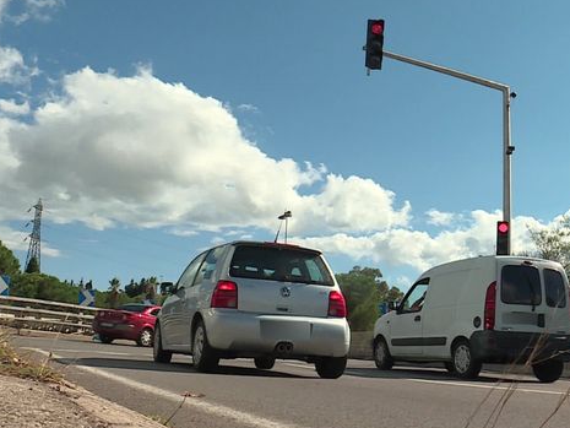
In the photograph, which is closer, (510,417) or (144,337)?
(510,417)

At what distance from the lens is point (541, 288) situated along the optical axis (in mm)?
12084

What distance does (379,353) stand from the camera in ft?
48.5

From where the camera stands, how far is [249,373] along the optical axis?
10195 mm

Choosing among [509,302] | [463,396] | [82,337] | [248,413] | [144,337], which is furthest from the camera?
[82,337]

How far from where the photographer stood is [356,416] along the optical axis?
5.82 meters

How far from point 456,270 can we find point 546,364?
2.09 m

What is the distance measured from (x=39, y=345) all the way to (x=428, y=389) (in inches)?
345

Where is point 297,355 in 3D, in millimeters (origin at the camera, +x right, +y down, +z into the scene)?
(155, 1780, 9554)

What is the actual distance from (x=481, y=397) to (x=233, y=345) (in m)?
3.15

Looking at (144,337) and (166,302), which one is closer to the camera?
(166,302)

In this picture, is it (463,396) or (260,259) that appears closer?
(463,396)

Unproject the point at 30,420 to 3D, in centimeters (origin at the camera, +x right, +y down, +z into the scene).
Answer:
(-118, 95, 350)

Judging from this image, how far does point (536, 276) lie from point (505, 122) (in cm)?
766

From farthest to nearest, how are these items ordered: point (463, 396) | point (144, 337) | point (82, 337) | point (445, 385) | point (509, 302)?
point (82, 337), point (144, 337), point (509, 302), point (445, 385), point (463, 396)

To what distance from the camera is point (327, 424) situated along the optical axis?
530cm

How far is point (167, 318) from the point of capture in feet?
37.7

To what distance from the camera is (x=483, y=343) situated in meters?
11.7

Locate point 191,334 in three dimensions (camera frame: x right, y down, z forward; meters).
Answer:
(-1.24, 1.61, 10.13)

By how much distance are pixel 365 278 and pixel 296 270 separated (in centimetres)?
6445

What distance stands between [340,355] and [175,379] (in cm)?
232

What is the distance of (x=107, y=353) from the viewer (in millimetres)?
13567

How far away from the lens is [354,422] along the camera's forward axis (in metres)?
5.48
